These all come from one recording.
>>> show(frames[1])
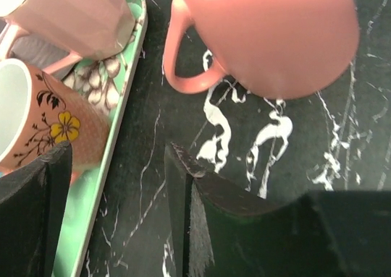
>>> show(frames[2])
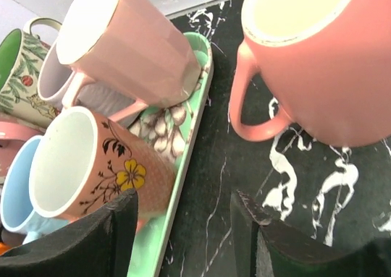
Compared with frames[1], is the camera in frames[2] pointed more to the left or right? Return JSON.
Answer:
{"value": "left"}
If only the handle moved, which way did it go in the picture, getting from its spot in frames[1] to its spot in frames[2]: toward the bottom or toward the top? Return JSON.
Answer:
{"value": "toward the bottom"}
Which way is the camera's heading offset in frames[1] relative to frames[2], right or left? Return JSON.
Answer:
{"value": "right"}
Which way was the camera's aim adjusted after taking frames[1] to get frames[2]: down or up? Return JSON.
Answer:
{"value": "up"}
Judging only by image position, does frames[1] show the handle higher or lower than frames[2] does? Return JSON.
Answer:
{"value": "higher"}
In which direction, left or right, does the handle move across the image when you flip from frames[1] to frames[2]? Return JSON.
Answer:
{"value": "right"}
